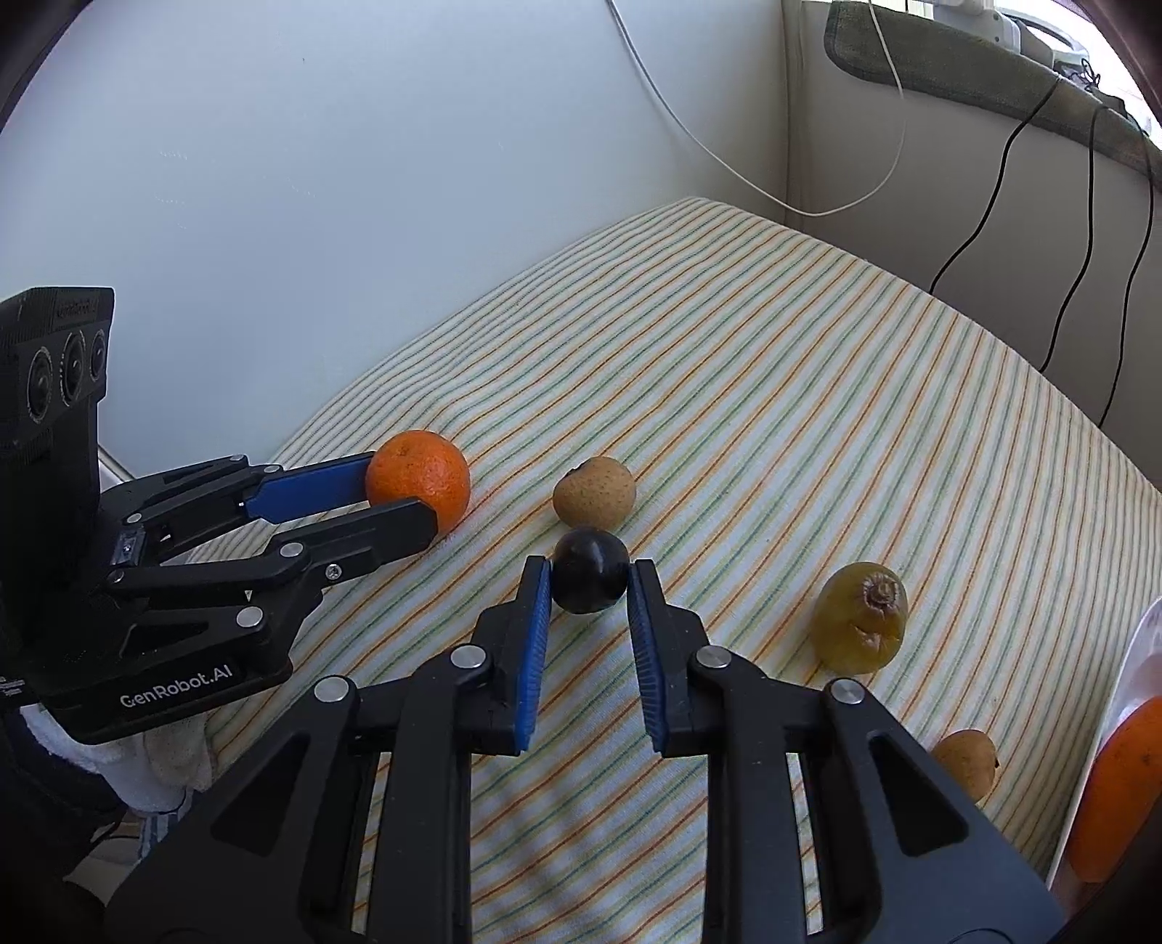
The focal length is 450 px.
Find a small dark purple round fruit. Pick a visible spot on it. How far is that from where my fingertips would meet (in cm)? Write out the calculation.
Where the fingertips would meet: pixel (587, 583), depth ≈ 12.9 cm
Small dark purple round fruit: pixel (590, 582), depth ≈ 11.5 cm
Ahead = object depth - fingertip depth = 11.5 - 12.9 = -1.4 cm
Right of the fingertips ≈ 0.1 cm
Down from the fingertips ≈ -0.5 cm
Total distance = √(ahead² + right² + down²) = √((-1.4)² + 0.1² + (-0.5)²) = 1.5 cm
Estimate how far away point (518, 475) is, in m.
0.175
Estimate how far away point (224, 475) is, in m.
0.128
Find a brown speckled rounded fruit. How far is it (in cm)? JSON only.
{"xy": [594, 492], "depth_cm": 14.5}
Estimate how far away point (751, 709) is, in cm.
6.3
